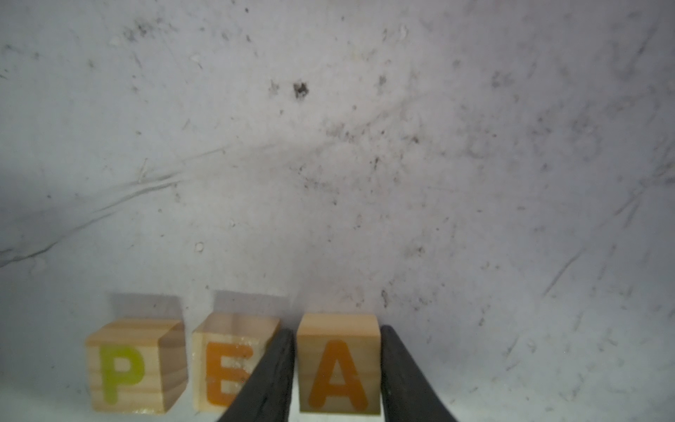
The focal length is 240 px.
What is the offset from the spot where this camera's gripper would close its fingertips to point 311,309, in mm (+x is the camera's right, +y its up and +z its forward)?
(-10, 10, 4)

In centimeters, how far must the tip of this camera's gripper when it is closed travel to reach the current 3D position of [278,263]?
3.7

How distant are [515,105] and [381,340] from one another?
9.5 centimetres

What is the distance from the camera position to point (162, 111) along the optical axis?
0.10 metres

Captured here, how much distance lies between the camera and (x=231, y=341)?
8.8 centimetres

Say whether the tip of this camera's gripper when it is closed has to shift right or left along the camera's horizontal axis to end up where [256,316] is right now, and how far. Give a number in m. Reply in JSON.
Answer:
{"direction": "left", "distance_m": 0.033}

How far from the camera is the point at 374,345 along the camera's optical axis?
0.09 m

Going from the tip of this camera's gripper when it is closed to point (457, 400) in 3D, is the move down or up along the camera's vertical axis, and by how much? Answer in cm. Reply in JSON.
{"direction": "down", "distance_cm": 2.5}

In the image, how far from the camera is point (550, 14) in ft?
0.28

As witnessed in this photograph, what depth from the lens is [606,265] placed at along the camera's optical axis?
0.295 ft

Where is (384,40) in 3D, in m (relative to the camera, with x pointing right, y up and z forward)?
(0.019, 0.058, 0.088)

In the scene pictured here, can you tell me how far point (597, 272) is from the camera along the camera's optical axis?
9.0 centimetres

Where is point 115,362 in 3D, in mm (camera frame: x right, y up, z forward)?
(-84, -56, 91)

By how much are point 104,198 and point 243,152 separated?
0.210 feet

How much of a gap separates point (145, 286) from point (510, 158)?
0.516 ft

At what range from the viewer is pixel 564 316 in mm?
92

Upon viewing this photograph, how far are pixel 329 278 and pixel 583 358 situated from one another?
0.342 feet

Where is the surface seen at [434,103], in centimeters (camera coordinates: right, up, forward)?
(3.8, 3.6, 8.9)

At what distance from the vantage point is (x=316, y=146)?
0.09 m

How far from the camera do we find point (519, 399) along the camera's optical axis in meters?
0.10

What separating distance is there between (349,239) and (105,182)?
0.346ft

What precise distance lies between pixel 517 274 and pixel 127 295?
0.536 ft
